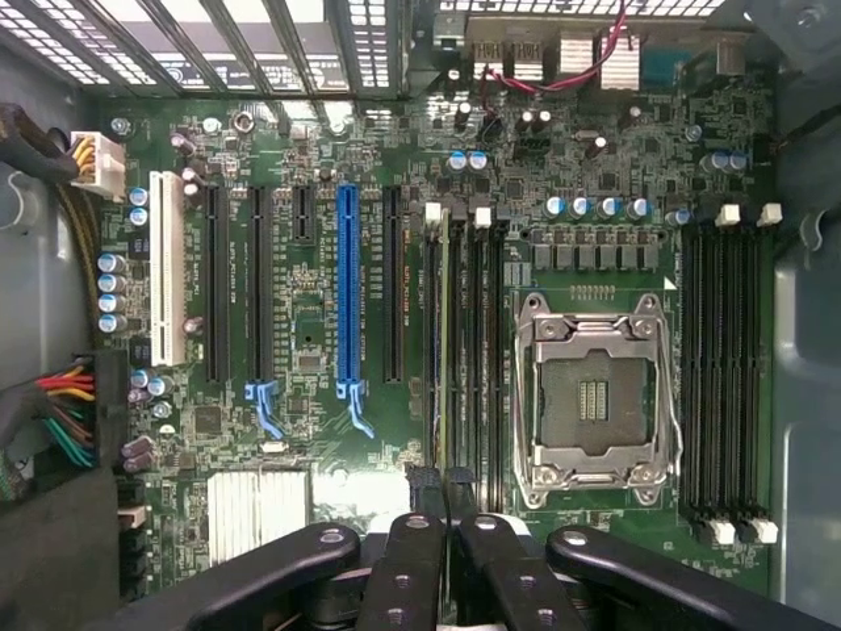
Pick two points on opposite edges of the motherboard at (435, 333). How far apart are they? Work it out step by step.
True span: about 31.9 cm
Edge pixels: (104, 333), (770, 333)
Span in the image = 770 - 104 = 666 px
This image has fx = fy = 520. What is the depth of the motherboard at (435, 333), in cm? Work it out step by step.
Depth = focal length * true span / span in the image = 520 * 31.9 / 666 = 24.9 cm
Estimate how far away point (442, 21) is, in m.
0.21
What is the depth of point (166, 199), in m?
0.23
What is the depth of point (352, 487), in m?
0.24
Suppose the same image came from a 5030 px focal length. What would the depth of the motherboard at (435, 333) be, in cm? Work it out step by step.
Depth = focal length * true span / span in the image = 5030 * 31.9 / 666 = 240.9 cm
